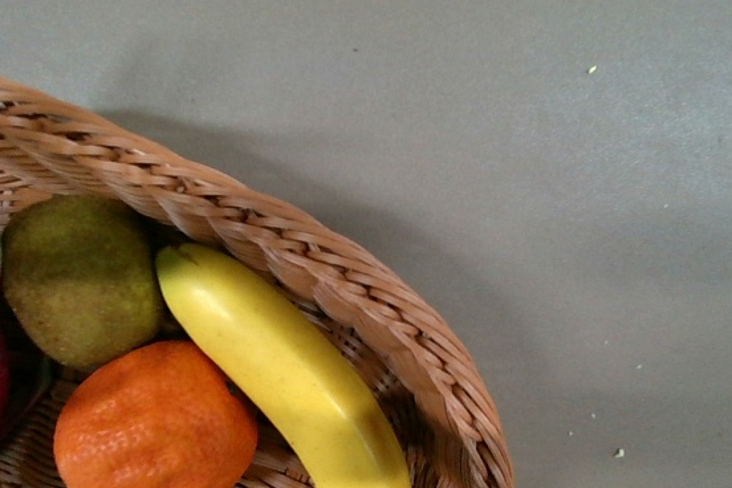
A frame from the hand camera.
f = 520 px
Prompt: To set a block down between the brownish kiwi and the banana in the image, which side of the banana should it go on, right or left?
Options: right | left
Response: left

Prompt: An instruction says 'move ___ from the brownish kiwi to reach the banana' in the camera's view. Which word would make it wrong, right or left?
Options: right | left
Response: left

